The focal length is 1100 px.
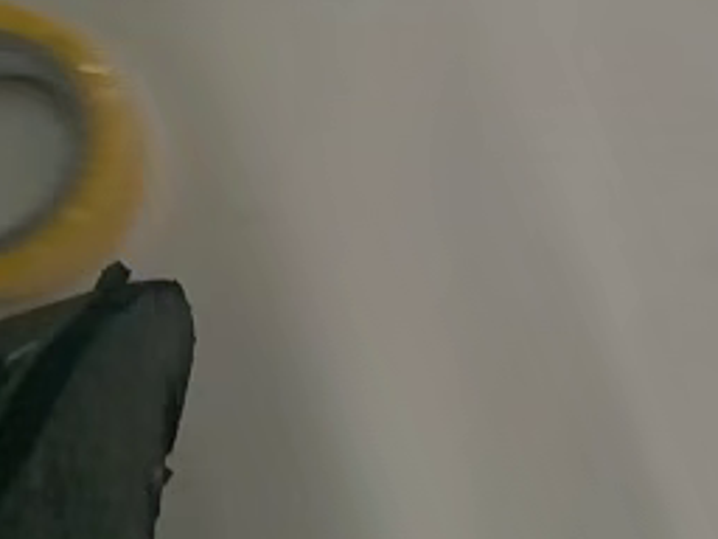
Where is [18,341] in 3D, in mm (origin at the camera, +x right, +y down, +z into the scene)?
(-23, 5, 80)

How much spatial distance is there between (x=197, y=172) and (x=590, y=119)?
67 millimetres

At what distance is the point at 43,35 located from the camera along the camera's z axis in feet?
0.60

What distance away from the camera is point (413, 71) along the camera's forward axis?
0.19 meters

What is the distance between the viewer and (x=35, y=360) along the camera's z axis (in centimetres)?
7.7

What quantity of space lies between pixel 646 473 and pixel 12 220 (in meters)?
0.11

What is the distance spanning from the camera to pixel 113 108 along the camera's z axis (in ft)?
0.59

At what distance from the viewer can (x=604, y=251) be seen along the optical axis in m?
0.18

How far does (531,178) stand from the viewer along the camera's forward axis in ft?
0.60

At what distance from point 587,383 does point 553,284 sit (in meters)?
0.02

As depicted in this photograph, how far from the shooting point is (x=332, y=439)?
17.9 cm

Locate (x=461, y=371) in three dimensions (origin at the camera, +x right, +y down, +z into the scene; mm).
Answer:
(17, 17, 180)

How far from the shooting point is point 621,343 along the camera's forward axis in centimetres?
17.8

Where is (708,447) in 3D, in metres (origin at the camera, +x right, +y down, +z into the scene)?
(0.056, 0.029, 0.172)

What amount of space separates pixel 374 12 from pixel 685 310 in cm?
7.4

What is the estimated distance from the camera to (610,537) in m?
0.17

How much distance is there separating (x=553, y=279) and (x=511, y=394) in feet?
0.07

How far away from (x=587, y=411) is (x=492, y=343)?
0.74 inches
